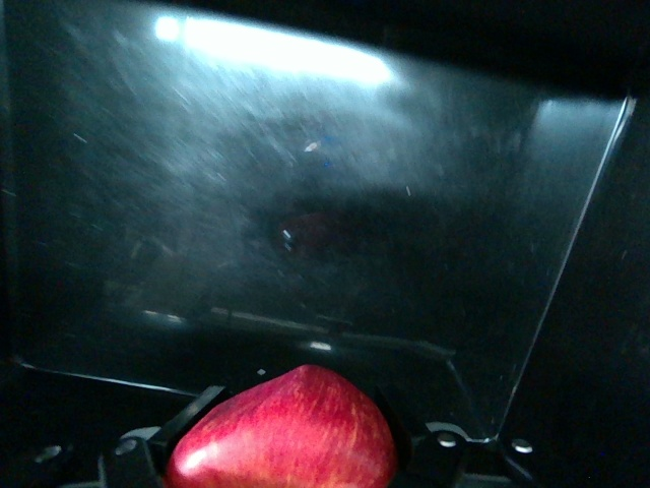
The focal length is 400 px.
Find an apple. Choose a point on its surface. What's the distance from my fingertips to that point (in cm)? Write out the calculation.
Where the fingertips would meet: at (303, 397), depth ≈ 16.4 cm
Apple: at (303, 429), depth ≈ 11.0 cm
Ahead = object depth − fingertip depth = 11.0 − 16.4 = -5.4 cm
Right of the fingertips ≈ 0.3 cm
Down from the fingertips ≈ -1.2 cm
Distance = √(ahead² + right² + down²) = √((-5.4)² + 0.3² + (-1.2)²) = 5.5 cm
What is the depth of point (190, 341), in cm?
24.2
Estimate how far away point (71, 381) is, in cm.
24.8
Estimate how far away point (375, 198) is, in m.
0.211
